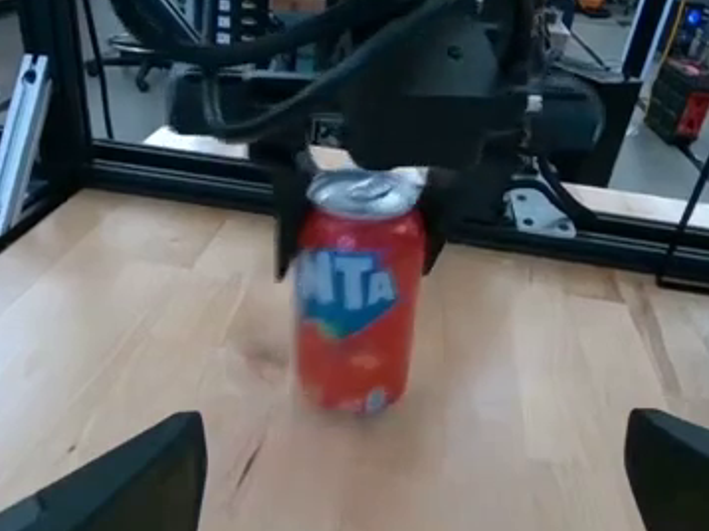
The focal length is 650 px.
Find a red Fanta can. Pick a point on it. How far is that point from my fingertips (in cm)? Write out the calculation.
Where the fingertips would meet: at (415, 447), depth ≈ 10.9 cm
Red Fanta can: at (359, 260), depth ≈ 29.6 cm
Ahead = object depth - fingertip depth = 29.6 - 10.9 = 18.7 cm
Right of the fingertips ≈ -0.7 cm
Down from the fingertips ≈ -5.3 cm
Distance = √(ahead² + right² + down²) = √(18.7² + (-0.7)² + (-5.3)²) = 19.4 cm
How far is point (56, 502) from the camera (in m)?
0.073
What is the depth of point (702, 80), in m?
3.430
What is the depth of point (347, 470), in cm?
32.6
